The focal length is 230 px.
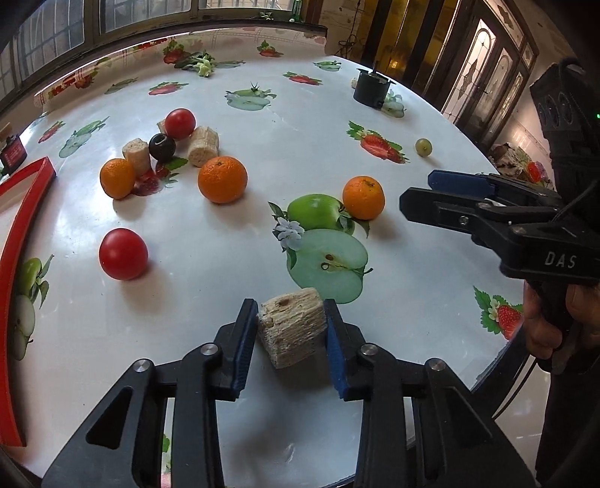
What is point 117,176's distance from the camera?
0.456 ft

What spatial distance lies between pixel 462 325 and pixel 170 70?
682 mm

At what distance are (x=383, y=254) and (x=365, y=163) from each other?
11.3 cm

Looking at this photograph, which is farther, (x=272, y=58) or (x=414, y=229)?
(x=272, y=58)

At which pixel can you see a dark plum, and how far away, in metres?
(162, 147), 0.172 metres

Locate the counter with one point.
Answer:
(431, 282)

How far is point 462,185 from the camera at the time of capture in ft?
0.468

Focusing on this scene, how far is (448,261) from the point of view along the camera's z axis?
17.1 centimetres

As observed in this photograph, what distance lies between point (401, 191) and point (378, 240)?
3.14 inches

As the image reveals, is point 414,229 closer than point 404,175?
Yes

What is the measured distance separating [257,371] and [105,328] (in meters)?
0.098

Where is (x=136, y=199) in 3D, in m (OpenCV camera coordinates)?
(-0.126, -0.039, 0.159)

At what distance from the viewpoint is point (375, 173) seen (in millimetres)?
219

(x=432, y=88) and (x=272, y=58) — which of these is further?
(x=432, y=88)

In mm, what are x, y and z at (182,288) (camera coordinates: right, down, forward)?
(-64, 25, 128)

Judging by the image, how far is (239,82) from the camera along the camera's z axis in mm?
327

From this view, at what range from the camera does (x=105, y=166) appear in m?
0.135

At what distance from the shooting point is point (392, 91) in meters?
0.363

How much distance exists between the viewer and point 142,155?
0.160m
